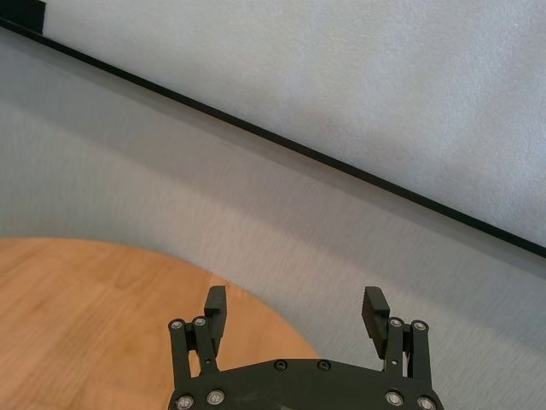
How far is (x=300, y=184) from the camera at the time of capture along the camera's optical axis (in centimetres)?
47.5

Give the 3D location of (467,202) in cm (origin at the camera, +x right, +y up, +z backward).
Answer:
(23.5, 0.6, -40.5)

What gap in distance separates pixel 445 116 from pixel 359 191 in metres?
0.137

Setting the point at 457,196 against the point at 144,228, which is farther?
the point at 144,228

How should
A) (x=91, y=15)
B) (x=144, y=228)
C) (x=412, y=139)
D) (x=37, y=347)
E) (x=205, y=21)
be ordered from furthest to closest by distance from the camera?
(x=144, y=228)
(x=91, y=15)
(x=205, y=21)
(x=412, y=139)
(x=37, y=347)

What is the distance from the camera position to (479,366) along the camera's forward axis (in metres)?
0.472

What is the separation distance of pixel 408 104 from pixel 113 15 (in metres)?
0.416

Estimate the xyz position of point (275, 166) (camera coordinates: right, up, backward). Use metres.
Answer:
(0.003, 0.058, -0.478)

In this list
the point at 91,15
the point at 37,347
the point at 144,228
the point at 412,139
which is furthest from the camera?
the point at 144,228

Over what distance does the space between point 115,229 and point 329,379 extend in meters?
0.557

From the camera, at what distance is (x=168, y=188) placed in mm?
533

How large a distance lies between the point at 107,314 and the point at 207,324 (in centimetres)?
31.4

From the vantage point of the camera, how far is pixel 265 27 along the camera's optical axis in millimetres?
417

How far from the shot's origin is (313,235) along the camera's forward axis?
0.489 meters

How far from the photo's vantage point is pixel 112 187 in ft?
1.842

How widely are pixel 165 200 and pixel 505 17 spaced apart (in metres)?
0.494

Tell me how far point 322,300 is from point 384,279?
0.097 metres

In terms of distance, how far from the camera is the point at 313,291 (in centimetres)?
51.1

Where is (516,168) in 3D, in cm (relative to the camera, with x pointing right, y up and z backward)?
(27.8, 4.4, -38.1)

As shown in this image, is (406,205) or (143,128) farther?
(143,128)

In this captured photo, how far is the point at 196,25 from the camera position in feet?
1.441

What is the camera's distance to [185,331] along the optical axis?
13.5cm

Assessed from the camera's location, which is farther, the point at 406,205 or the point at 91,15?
the point at 91,15
